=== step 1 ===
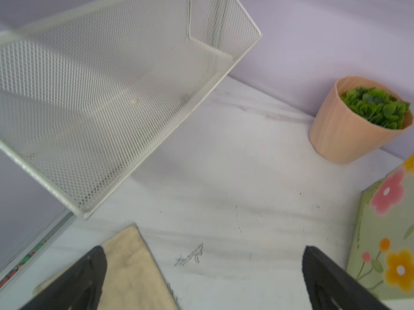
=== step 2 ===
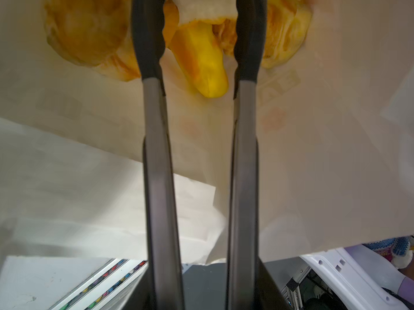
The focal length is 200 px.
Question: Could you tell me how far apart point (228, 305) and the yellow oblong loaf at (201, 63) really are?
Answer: Approximately 16.9 centimeters.

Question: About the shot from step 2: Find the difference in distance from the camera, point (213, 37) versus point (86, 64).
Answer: By about 5.5 centimeters.

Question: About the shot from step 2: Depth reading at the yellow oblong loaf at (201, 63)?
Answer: Looks like 17.9 centimeters.

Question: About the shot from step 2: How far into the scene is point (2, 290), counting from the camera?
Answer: About 23.9 centimeters.

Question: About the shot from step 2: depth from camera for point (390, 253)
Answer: It's about 54.9 centimeters away.

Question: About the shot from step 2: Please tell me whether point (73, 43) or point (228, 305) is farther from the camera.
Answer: My answer is point (73, 43).

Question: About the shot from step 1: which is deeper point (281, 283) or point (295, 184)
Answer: I think point (295, 184).

